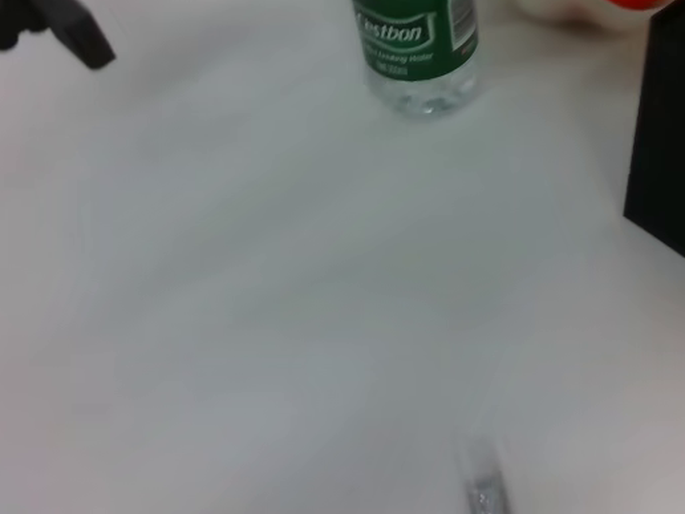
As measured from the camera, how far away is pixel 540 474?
11.68 inches

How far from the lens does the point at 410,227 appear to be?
0.38 metres

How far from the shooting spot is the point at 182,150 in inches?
17.13

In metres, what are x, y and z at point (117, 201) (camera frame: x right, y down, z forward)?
(-0.116, -0.029, 0.422)

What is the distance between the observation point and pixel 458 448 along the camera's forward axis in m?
0.31

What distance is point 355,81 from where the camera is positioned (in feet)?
1.45

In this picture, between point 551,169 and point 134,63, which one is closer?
point 551,169

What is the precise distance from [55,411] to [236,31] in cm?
25.0

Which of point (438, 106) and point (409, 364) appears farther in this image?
point (438, 106)

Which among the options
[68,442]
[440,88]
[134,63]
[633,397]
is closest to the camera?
[633,397]

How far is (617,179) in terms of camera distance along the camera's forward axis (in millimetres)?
369

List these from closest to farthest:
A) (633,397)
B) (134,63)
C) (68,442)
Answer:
(633,397) → (68,442) → (134,63)

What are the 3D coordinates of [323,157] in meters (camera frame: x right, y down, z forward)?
(-0.010, -0.051, 0.413)

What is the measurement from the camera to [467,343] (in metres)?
0.33

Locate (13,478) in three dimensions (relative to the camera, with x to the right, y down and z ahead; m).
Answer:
(-0.134, 0.090, 0.338)

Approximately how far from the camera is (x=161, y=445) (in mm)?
334

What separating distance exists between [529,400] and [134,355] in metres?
0.17

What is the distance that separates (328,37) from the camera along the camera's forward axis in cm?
46.8

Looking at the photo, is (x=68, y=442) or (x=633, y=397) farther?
(x=68, y=442)

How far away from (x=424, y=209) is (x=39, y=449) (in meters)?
0.20

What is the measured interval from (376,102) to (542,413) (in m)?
0.20

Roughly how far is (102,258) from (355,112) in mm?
149

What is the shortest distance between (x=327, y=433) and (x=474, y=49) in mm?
202
